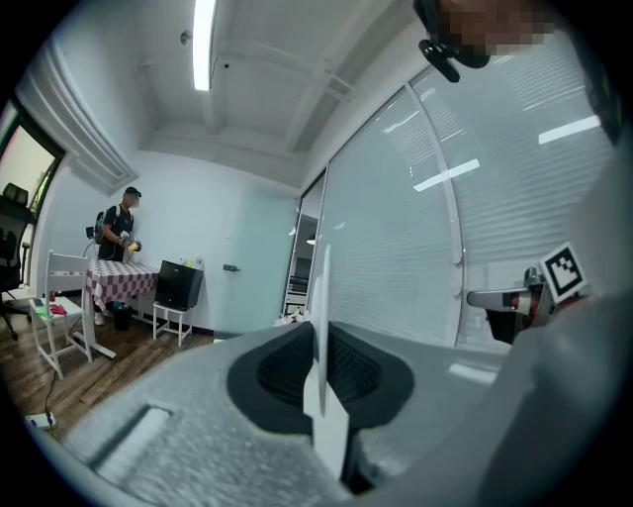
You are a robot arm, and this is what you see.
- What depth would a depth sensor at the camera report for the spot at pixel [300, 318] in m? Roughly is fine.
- Approx. 0.4 meters
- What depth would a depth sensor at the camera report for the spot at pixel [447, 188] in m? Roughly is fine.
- Approx. 0.4 meters
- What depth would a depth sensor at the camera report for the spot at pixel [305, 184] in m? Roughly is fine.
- Approx. 2.3 meters
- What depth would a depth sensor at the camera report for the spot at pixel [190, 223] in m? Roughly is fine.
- Approx. 1.7 meters
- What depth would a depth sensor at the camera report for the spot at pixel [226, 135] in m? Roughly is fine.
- Approx. 2.1 meters
